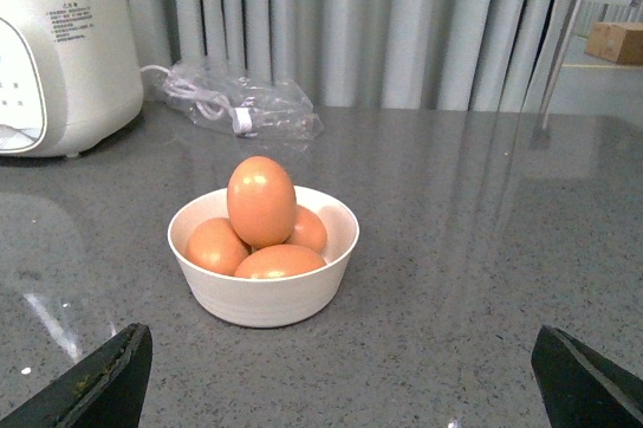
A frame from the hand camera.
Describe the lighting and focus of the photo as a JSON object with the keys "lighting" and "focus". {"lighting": "bright enough to see clearly, with some reflections on the tabletop", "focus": "the bowl and its contents look sharp"}
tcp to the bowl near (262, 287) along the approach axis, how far about 12.6 cm
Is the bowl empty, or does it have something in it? The bowl is upright and has several brown eggs in it.
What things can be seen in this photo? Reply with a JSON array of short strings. ["white bowl", "brown eggs", "dark speckled tabletop", "white appliance", "clear plastic bag", "white cable", "pale curtain", "cardboard box", "black gripper fingers"]
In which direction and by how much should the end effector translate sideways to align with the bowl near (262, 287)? 2.6 cm to the left
